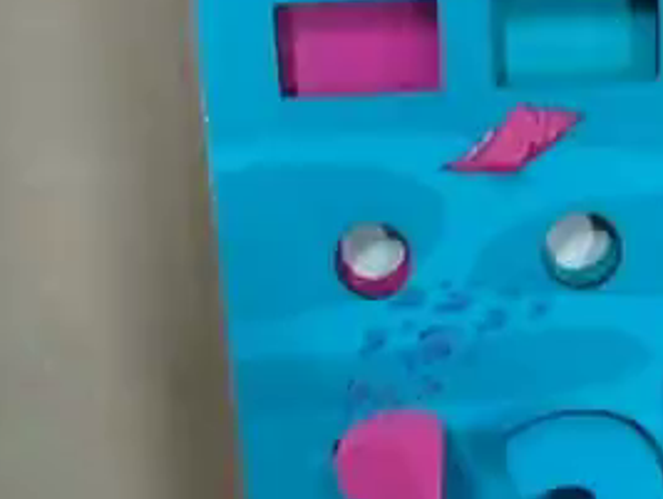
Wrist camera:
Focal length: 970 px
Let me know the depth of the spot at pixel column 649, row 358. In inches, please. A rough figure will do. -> Around 6 inches.
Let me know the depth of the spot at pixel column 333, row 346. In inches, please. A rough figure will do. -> Around 6 inches.
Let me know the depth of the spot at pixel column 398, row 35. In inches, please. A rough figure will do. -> Around 6 inches.
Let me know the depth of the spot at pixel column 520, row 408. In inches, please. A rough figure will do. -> Around 6 inches.
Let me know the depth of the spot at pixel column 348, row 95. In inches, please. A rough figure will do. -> Around 6 inches.
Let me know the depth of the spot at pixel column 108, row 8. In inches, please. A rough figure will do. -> Around 6 inches.
